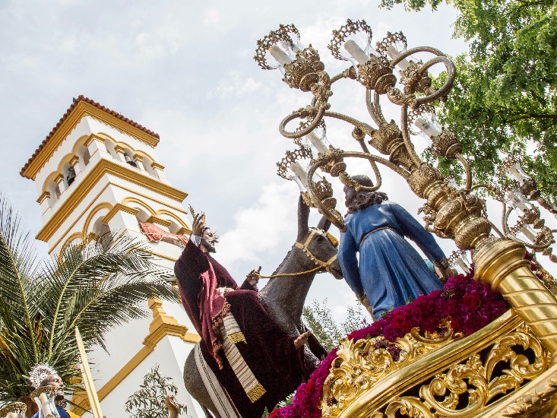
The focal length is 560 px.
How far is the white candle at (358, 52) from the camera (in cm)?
437.1
